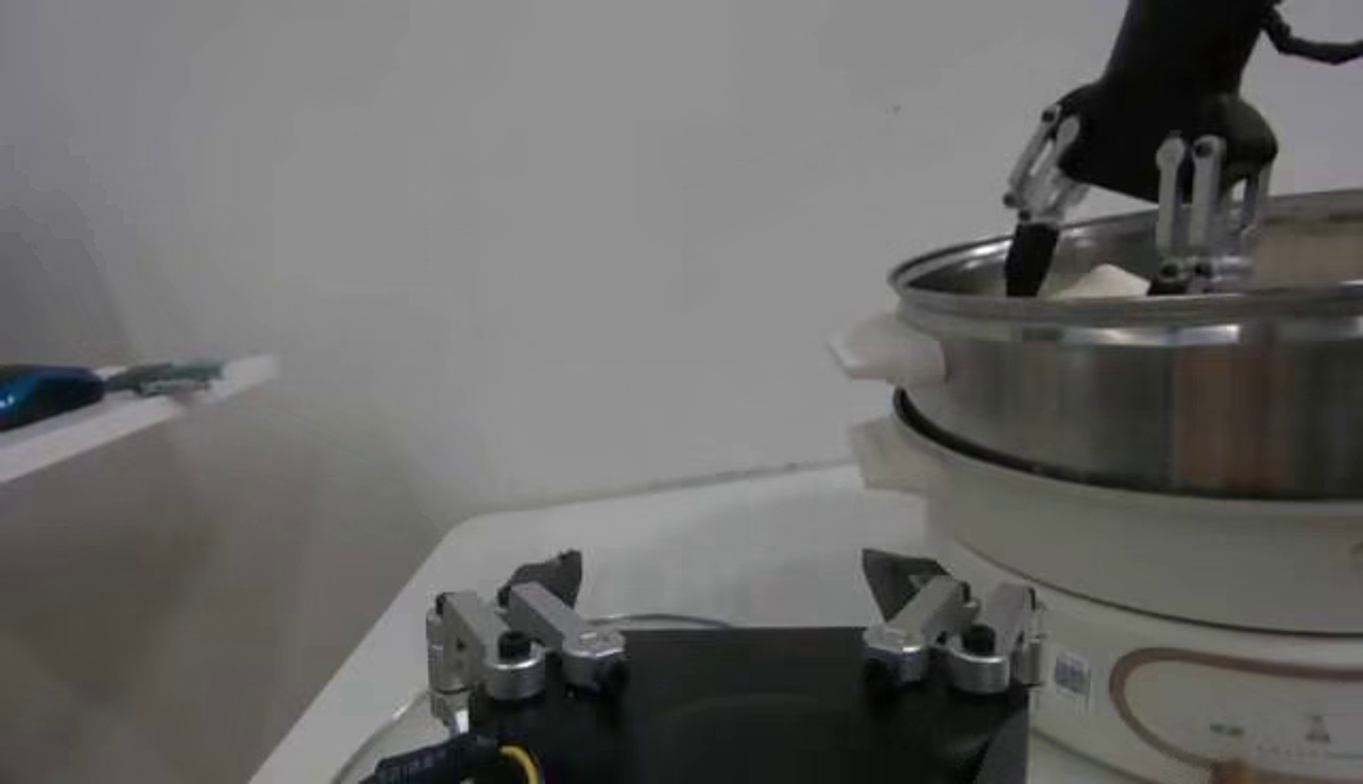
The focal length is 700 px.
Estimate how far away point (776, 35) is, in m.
0.599
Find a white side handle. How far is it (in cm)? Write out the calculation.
Location: (882, 350)
Edges: (831, 350), (942, 350)
Span in pixels = 942 - 831 = 111 px
Real span ≈ 5.5 cm
Distance = focal length · real span / span in pixels = 700 · 5.5 / 111 = 34.7 cm
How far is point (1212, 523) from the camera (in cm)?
24.4
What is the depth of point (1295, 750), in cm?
25.4
